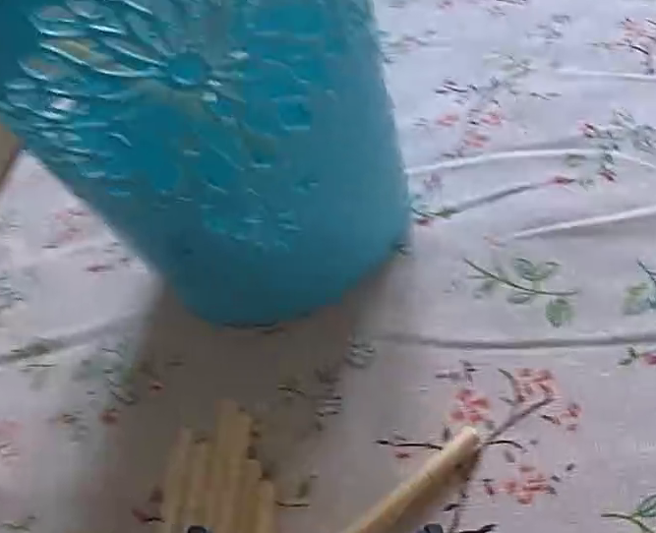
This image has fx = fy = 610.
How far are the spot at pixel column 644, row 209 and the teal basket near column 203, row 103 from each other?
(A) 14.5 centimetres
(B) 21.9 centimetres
(A)
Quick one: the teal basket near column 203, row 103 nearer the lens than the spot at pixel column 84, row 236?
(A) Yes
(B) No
(A)
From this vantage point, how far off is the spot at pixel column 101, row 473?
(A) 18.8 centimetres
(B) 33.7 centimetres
(A)
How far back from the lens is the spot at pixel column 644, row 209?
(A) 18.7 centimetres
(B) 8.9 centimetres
(A)
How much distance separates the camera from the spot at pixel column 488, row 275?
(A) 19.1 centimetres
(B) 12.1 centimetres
(A)
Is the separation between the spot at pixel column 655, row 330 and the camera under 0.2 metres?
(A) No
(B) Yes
(B)
